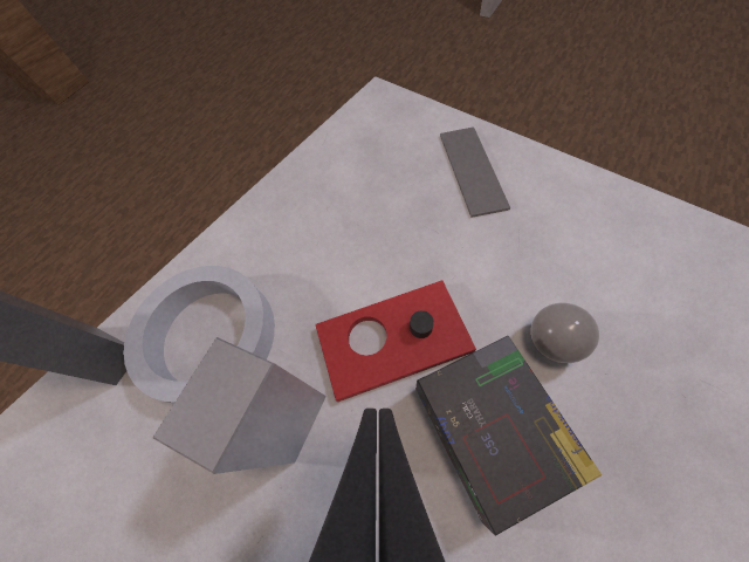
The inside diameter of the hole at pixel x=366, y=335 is 29 mm.
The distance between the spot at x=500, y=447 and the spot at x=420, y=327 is 85 mm.
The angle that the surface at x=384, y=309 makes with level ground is 0 deg.
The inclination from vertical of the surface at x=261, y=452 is 0 deg.
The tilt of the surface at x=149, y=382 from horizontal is 0 deg.
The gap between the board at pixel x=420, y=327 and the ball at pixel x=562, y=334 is 38 mm.
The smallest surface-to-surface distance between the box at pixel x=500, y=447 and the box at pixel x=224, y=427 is 63 mm.
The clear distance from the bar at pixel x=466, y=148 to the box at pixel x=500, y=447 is 117 mm.
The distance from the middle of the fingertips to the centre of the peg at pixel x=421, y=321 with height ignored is 71 mm.
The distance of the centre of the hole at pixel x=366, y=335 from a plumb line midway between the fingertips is 64 mm.
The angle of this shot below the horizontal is 63 deg.
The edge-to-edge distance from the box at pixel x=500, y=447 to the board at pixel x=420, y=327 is 5 mm.
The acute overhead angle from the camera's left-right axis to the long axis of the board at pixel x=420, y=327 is 19 deg.
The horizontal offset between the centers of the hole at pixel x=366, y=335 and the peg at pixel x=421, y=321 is 40 mm.
